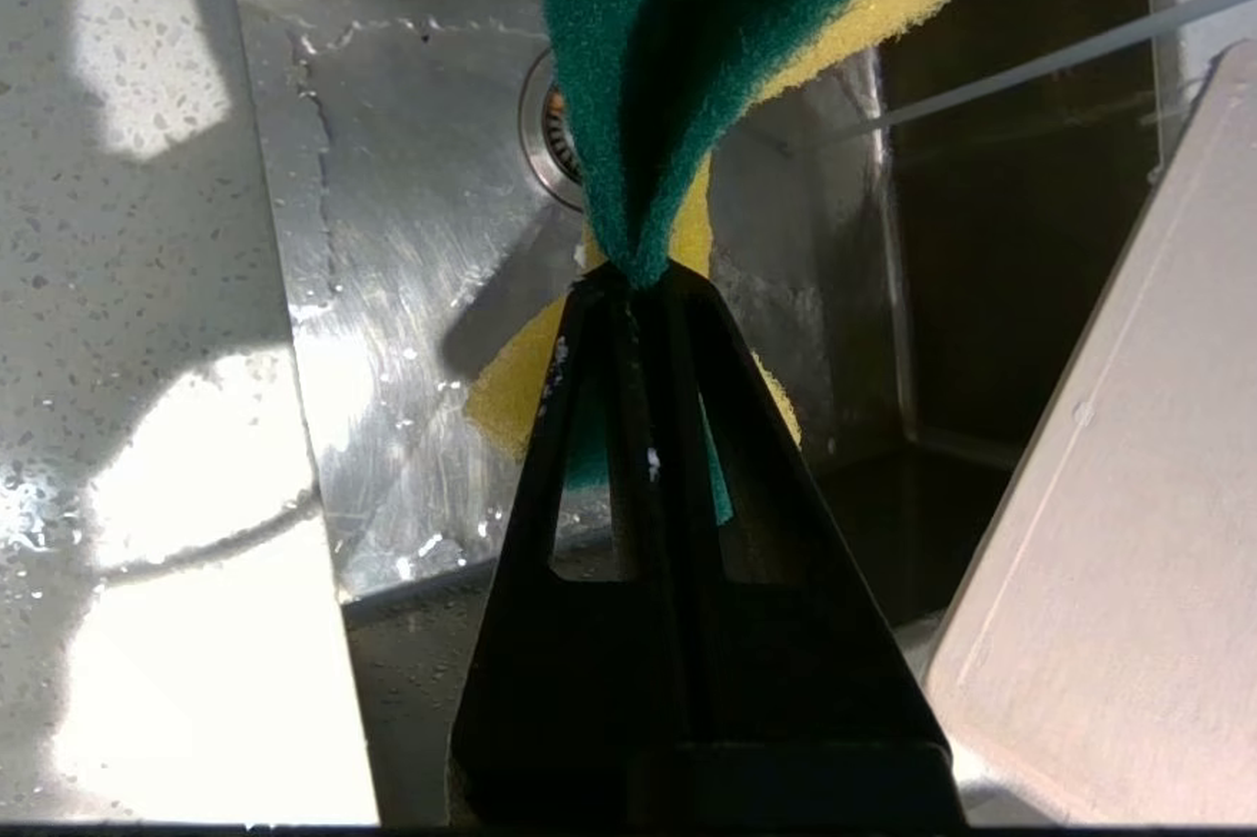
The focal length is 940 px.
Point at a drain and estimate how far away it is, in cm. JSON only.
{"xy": [549, 148], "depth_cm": 60.9}
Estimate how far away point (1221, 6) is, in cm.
58.4
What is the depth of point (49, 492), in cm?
28.6
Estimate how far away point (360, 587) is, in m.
0.55
